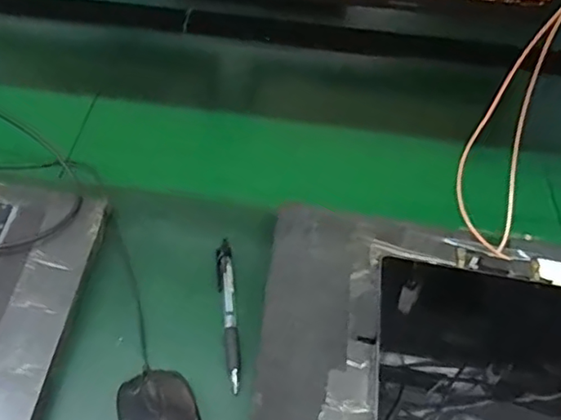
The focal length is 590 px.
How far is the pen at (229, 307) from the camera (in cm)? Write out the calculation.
Edge pixels: (222, 240), (234, 394)
Actual size across the view ~ 13.0 cm
Apparent size = sqrt((234 - 222)**2 + (394 - 240)**2) = 154 px
Depth = focal length * actual size / apparent size = 590 * 13.0 / 154 = 49.8 cm
